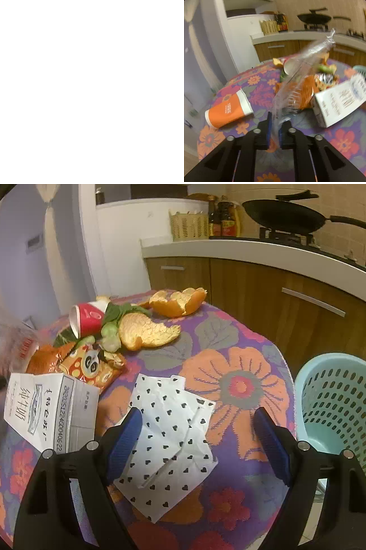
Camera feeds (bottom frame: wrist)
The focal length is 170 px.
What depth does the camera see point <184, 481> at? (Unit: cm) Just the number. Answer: 8.7
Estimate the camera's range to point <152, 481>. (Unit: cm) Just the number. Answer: 8.7
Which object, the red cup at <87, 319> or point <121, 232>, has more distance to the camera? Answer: point <121, 232>
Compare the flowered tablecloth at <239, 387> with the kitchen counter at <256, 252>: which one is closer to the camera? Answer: flowered tablecloth
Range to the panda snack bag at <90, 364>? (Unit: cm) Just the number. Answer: 17.2
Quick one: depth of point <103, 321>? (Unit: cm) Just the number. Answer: 20.4
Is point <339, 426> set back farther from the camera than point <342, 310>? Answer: Yes.
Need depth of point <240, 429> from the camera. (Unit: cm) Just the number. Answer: 11.1
